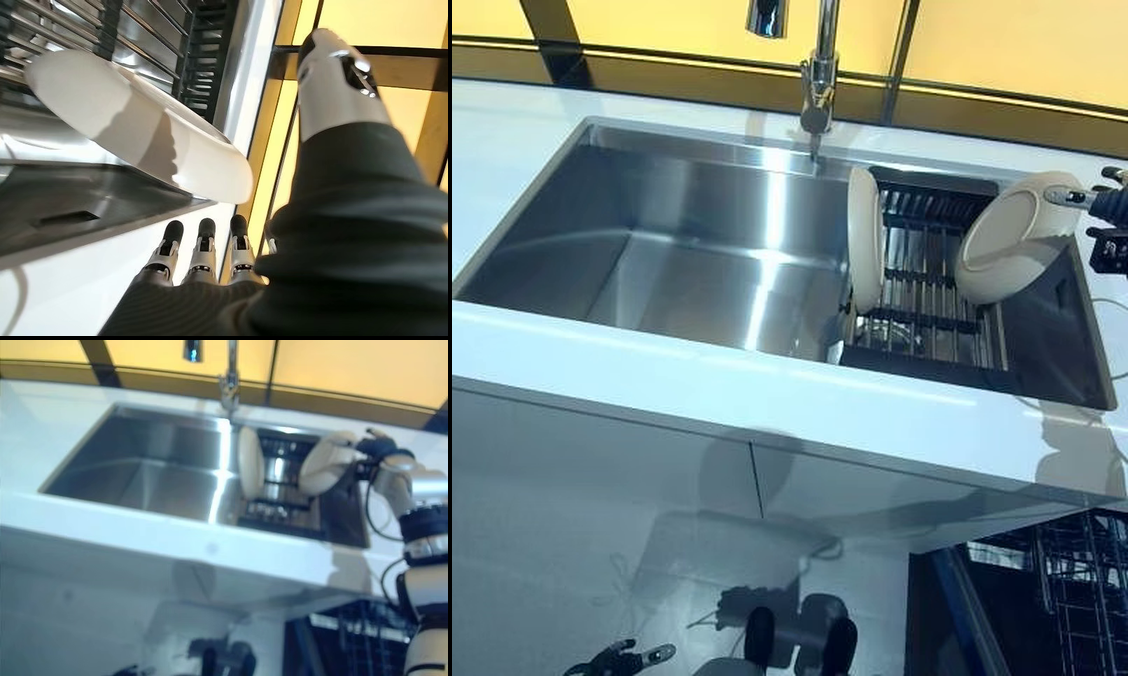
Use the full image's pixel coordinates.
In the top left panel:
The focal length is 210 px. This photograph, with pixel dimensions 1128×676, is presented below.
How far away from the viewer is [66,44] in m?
0.190

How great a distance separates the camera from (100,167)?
1.304 ft

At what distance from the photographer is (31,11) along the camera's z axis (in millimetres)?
175

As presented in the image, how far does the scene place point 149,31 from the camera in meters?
0.267

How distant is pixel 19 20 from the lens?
0.162m

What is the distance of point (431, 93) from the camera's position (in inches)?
14.29

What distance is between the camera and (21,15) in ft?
0.548
